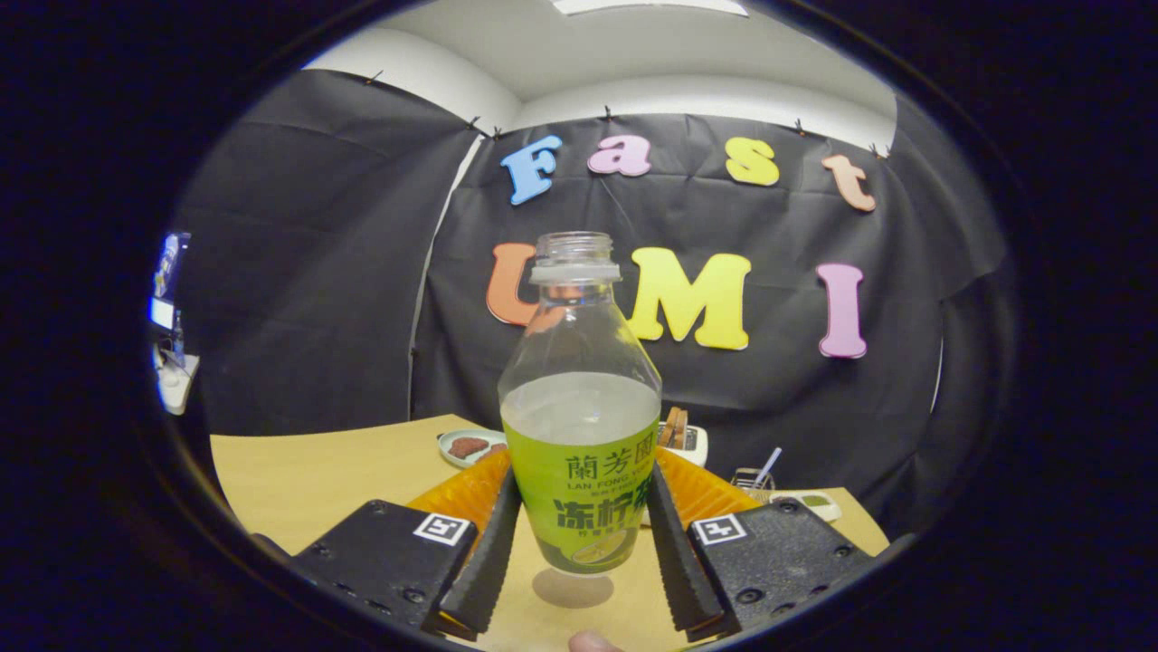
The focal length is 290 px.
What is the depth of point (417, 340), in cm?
95.8
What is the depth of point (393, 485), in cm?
35.9
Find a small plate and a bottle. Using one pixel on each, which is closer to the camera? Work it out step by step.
Small plate: at (496, 437), depth ≈ 67.7 cm
Bottle: at (581, 386), depth ≈ 9.5 cm
Depths: 9.5 < 67.7
Closer to the camera: bottle
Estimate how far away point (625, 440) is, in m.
0.094
